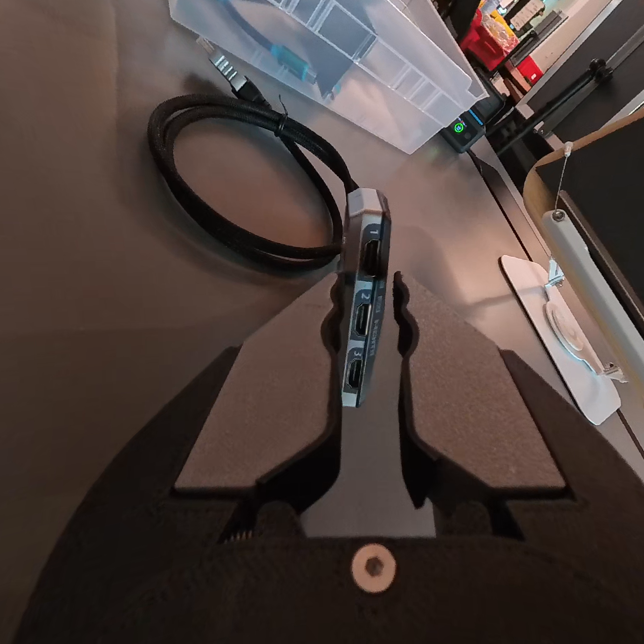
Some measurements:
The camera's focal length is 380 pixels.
Operator: I need to know which of point column 507, row 366 and the slim grey three-port switch seen at column 362, row 298 is farther from the camera. Tell me briefly.
Robot: The slim grey three-port switch seen at column 362, row 298 is farther.
Operator: Point column 366, row 415 further away than point column 133, row 333? (yes/no)
Robot: yes
Operator: How far is the slim grey three-port switch seen at column 362, row 298 located from point column 366, row 415? Tell me briefly.
Robot: Estimated: 8.5 centimeters.
Operator: Point column 204, row 254 and point column 507, row 366: distance? Tell me briefly.
Robot: It comes to 15.9 centimeters.
